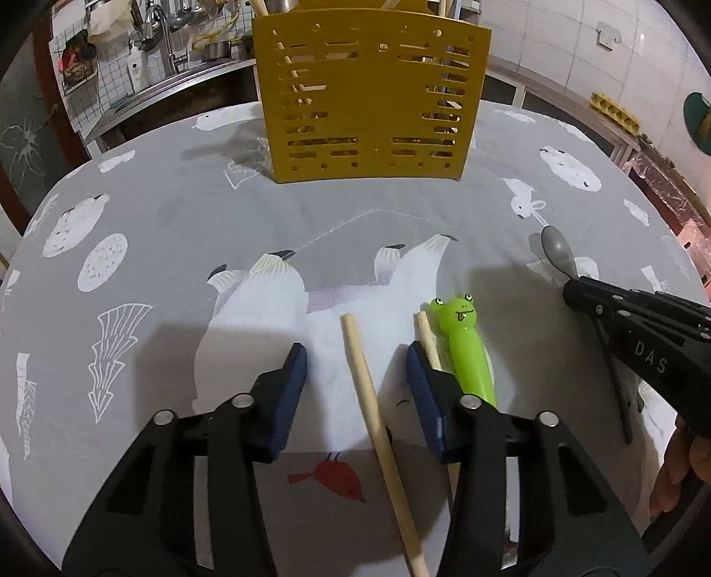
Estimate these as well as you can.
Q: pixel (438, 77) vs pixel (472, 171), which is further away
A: pixel (472, 171)
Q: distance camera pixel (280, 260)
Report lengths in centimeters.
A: 15.5
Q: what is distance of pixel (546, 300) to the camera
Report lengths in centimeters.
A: 14.0
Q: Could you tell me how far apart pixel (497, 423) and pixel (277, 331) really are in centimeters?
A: 10.5
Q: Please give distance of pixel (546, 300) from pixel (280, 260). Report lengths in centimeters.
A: 16.4
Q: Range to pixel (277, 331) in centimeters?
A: 13.0
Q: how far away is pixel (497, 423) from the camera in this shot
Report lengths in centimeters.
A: 6.5
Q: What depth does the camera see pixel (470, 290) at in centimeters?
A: 14.4
